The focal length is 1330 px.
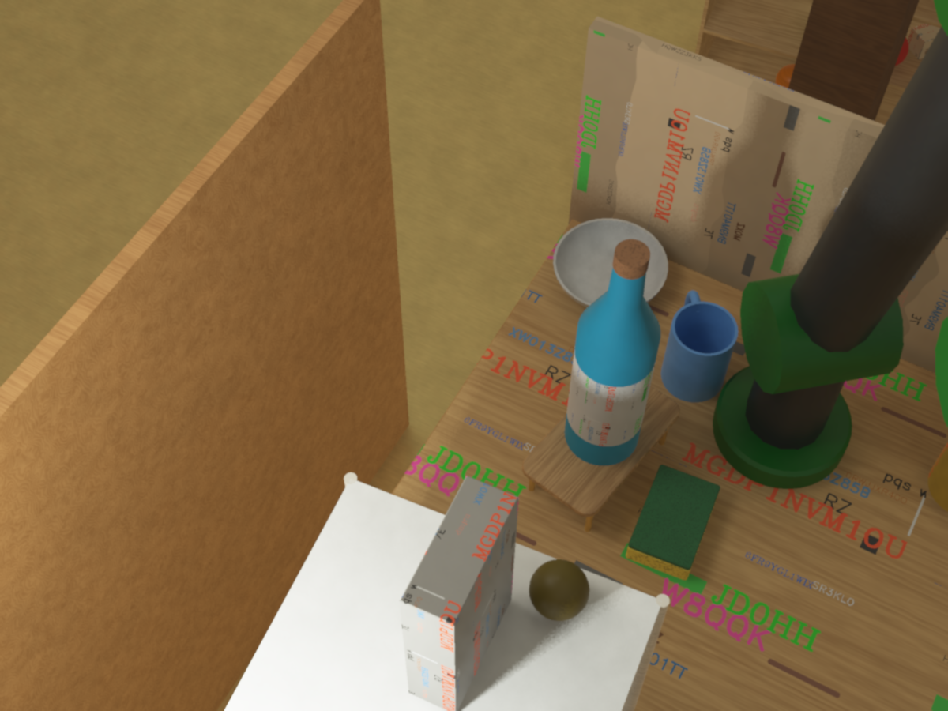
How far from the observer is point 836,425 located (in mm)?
1400

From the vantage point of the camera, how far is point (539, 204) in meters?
2.546

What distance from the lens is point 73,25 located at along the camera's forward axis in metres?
2.806

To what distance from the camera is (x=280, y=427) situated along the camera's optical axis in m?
1.755

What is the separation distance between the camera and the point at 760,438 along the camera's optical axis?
1.389 metres

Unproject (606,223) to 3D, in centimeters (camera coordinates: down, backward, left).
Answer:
(-15.4, -155.5, -15.5)

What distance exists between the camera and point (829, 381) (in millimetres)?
1254

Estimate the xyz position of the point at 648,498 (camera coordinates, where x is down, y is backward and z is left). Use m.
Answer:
(0.146, -1.356, -0.178)

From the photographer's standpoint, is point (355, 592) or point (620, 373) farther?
point (620, 373)

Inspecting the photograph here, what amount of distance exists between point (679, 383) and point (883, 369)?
24.6 cm

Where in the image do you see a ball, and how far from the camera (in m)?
[558, 590], 0.974 m

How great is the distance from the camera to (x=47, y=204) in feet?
8.328

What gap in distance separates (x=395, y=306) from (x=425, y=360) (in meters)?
0.396

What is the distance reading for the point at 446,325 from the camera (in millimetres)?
2389

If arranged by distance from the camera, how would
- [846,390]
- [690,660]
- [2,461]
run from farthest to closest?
[846,390] > [690,660] > [2,461]

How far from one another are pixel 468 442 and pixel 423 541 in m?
0.390

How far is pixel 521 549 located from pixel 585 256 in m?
0.591

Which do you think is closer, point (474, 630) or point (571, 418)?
point (474, 630)

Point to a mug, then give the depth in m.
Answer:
(702,336), 1.464 m
